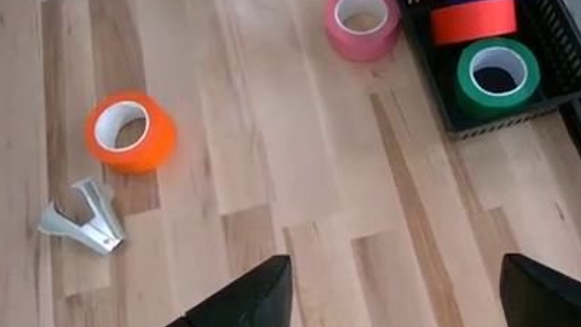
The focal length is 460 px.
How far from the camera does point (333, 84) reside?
1.262 ft

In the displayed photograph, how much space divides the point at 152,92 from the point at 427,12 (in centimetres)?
24.3

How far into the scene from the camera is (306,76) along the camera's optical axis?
39.3 cm

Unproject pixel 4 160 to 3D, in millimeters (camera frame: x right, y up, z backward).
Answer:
(-231, 1, -415)

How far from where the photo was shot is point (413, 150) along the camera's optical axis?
35.0 centimetres

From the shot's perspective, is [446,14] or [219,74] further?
[219,74]

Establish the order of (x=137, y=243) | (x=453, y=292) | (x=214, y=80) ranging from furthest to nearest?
(x=214, y=80)
(x=137, y=243)
(x=453, y=292)

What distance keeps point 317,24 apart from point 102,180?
0.220 metres

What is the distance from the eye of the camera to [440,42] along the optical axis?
33.8 centimetres

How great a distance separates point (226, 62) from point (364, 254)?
204mm

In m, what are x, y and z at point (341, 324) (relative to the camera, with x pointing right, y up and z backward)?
(0.036, -0.112, -0.312)

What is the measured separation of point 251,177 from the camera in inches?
14.46

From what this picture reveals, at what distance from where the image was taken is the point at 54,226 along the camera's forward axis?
1.165ft

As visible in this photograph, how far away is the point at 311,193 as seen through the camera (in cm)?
35.3

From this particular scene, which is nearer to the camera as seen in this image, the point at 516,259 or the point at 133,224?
the point at 516,259

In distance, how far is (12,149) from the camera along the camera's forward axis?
1.371 ft

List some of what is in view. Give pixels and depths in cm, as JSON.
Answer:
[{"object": "tape rolls", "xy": [130, 132], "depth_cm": 40.2}]

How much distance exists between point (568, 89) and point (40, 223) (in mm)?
395
